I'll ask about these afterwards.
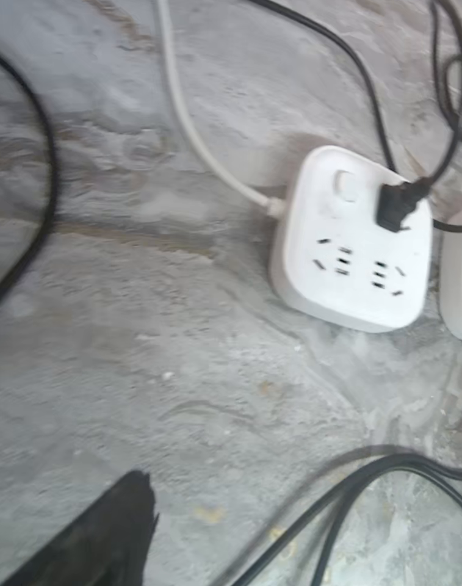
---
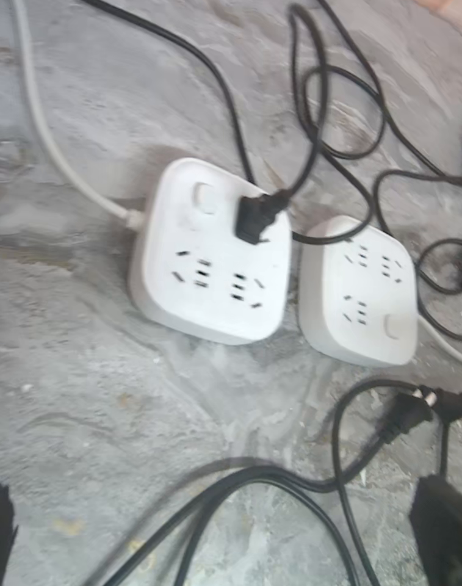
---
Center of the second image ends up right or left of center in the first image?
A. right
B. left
A. right
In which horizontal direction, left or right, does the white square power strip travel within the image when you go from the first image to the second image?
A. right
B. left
B. left
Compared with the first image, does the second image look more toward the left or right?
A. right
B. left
A. right
